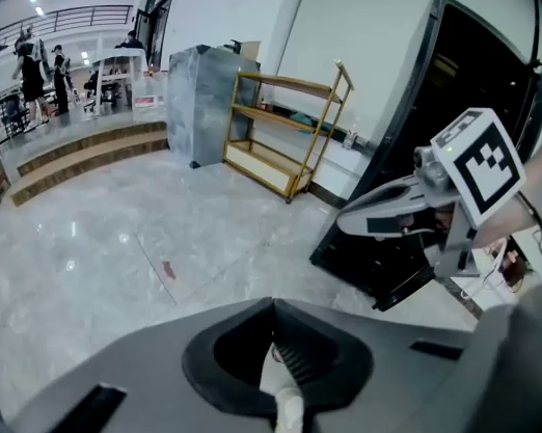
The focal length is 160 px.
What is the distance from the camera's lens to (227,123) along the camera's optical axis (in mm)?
1076

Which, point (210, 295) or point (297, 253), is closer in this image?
point (210, 295)

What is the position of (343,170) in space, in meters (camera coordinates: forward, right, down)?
(1.005, 0.495, -0.317)

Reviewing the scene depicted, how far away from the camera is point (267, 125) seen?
1.188m

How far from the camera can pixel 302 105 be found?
1087mm

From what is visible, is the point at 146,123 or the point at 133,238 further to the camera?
the point at 146,123

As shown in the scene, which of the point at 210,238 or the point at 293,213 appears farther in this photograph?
the point at 293,213

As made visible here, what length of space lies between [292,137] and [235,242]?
0.900 m

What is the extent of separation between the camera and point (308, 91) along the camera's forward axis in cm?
82.5

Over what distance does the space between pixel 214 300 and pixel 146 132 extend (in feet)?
5.865

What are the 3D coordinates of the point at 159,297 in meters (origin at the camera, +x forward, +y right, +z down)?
(0.418, -0.369, 0.266)

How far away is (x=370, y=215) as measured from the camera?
0.138m

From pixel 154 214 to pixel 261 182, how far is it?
2.423 ft

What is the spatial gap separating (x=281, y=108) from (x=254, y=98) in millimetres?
241

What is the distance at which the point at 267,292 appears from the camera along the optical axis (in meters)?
0.540

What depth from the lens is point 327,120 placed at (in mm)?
1051

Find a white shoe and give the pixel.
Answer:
(289, 414)

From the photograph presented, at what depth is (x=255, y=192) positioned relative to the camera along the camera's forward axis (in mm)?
1031
